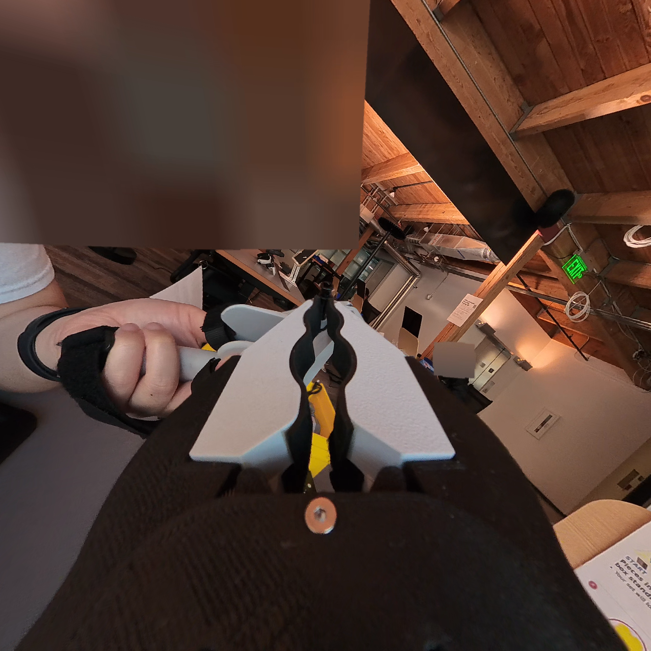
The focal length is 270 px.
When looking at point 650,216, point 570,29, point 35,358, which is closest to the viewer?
point 35,358

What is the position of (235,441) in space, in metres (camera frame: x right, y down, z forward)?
(-0.022, 0.029, 0.067)

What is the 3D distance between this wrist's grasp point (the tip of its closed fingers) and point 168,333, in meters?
0.099

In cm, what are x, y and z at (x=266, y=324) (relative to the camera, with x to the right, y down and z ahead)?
(-3.9, 0.0, 17.9)

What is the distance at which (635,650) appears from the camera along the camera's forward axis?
257mm

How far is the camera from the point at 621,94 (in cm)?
192.1

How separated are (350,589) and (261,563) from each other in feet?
0.048

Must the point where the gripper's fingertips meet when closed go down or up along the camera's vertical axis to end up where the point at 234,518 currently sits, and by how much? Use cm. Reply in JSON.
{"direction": "down", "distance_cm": 4.8}

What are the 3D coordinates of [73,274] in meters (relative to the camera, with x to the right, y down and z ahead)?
(-1.702, -0.342, 1.844)

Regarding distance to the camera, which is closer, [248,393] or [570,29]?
[248,393]

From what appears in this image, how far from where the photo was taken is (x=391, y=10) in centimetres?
213.9

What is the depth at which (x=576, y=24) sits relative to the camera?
1.949 m

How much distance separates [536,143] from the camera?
2.831m

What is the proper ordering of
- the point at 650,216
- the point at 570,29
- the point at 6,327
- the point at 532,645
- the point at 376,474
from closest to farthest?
the point at 532,645 → the point at 376,474 → the point at 6,327 → the point at 570,29 → the point at 650,216

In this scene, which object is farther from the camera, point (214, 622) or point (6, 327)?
point (6, 327)

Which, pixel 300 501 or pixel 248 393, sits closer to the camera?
pixel 300 501

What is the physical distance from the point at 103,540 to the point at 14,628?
29.2cm

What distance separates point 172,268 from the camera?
10.258 feet

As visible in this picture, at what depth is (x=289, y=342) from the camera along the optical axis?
0.101 meters

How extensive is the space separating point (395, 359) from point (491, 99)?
362.0 cm

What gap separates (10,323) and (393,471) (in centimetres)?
37.5

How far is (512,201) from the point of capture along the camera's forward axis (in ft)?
9.867

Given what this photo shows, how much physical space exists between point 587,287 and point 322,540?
5.228m

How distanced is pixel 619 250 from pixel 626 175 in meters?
1.298

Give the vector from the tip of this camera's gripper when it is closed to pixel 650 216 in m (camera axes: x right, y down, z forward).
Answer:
(2.976, -0.987, 2.346)

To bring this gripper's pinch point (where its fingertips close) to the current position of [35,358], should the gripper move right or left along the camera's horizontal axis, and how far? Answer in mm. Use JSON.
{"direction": "left", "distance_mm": 205}

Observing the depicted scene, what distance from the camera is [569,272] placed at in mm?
3467
